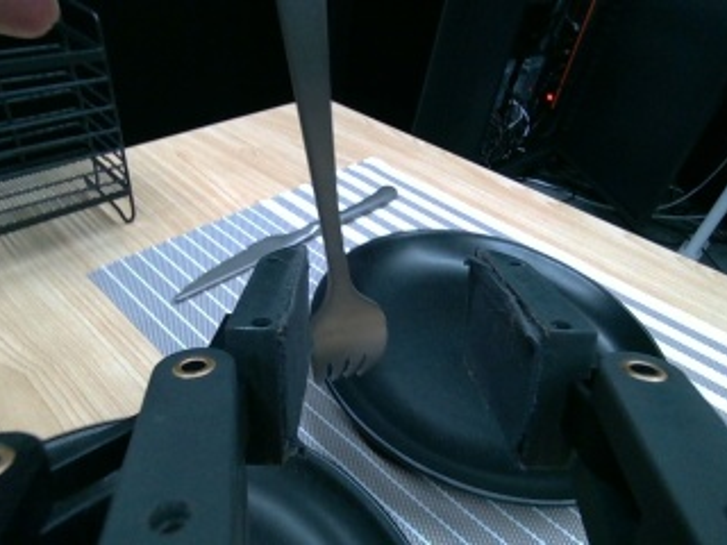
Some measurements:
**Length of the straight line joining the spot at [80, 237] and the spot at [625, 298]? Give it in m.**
0.413

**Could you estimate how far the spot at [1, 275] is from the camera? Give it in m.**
0.317

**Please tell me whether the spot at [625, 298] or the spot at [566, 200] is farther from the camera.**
spot at [566, 200]

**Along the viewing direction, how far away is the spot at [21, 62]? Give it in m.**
0.278

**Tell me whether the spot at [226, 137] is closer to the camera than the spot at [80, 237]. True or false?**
false

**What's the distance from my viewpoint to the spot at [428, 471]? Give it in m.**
0.218

